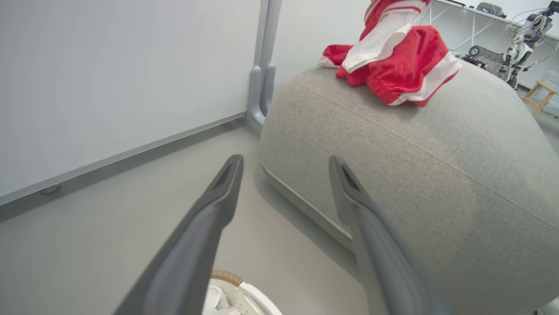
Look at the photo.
### which one is more distant the spot at pixel (163,158) or the spot at pixel (382,82)
Reply in plain English.
The spot at pixel (163,158), it's more distant.

### When you look at this picture and think about how far things are from the camera, which would you say is nearer, the grey post @ (263,65) or the spot at pixel (443,164)? Reply in plain English.
Should be the spot at pixel (443,164).

### Looking at this photo, what's the depth of the spot at pixel (470,252) (cm)? Reply in plain English.
Close to 28cm.

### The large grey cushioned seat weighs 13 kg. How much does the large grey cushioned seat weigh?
It weighs 13 kg.

### Is the grey seat @ (436,166) or is the spot at pixel (326,60) the farther one from the camera? Reply in plain English.
The spot at pixel (326,60) is more distant.

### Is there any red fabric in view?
Yes, there is.

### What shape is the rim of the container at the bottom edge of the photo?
The rim is curved and looks round.

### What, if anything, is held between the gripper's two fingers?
The gripper is holding nothing.

